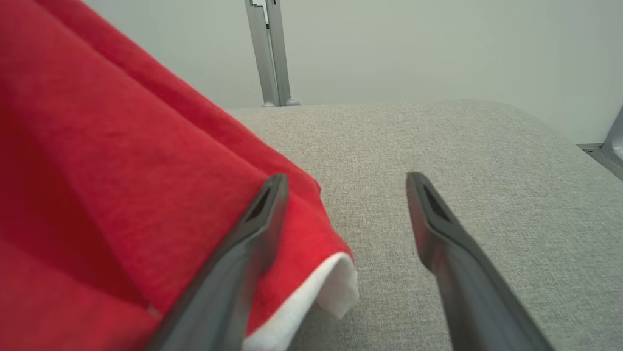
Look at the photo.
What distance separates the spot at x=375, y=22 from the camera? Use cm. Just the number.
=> 63.8
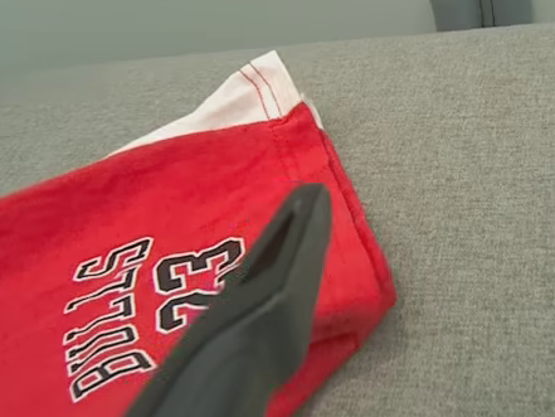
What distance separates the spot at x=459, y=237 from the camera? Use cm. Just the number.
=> 20.3
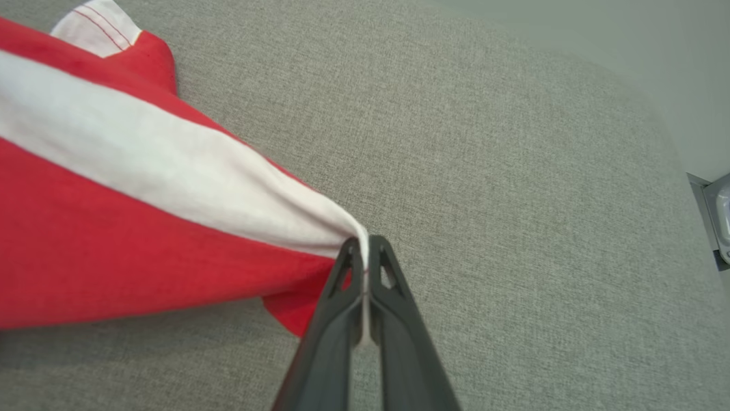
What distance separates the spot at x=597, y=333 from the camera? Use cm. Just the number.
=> 17.9
